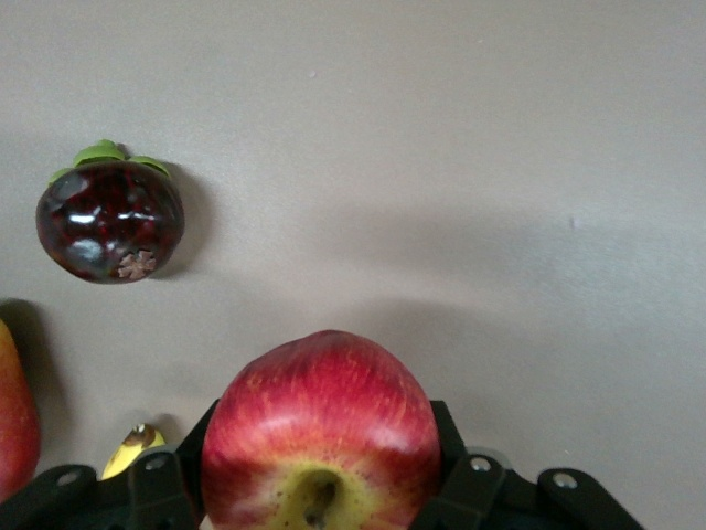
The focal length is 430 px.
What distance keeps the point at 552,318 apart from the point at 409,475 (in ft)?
0.53

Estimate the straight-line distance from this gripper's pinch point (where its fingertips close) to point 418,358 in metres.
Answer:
0.09

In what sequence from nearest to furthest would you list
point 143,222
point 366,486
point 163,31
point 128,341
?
1. point 366,486
2. point 143,222
3. point 163,31
4. point 128,341

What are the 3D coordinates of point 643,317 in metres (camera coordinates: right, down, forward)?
(0.162, 0.027, 0.239)

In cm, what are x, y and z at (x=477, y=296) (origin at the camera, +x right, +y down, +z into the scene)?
(6.7, 1.5, 23.7)

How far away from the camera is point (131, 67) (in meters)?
0.22

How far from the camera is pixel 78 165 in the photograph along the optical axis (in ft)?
0.63

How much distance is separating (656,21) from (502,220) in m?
0.13

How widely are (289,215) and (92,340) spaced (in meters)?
0.13

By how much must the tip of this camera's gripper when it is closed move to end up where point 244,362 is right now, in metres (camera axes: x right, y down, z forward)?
(-0.053, -0.010, 0.077)

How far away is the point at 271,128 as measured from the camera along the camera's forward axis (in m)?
0.23

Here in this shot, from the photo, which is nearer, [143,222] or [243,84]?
[143,222]

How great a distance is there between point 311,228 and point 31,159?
0.15 meters

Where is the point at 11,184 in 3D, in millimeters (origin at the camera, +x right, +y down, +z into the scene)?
(-185, -45, 227)

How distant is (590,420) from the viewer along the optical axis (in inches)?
9.71

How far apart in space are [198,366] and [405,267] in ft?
0.42

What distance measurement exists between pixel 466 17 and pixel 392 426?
0.21 metres

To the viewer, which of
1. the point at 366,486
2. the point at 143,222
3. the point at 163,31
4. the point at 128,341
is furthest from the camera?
the point at 128,341

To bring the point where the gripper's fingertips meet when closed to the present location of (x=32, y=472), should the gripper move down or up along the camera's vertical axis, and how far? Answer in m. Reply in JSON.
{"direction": "down", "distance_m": 0.044}

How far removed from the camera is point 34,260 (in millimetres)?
232

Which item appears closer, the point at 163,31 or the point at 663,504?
the point at 163,31

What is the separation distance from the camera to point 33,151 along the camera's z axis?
22.5 cm

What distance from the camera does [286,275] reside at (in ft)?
0.77

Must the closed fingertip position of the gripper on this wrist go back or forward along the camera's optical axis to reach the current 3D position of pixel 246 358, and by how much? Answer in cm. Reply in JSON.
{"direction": "forward", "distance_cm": 7.6}

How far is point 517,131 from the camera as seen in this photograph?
0.23 meters

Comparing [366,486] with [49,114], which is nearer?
[366,486]

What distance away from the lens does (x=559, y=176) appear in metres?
0.23
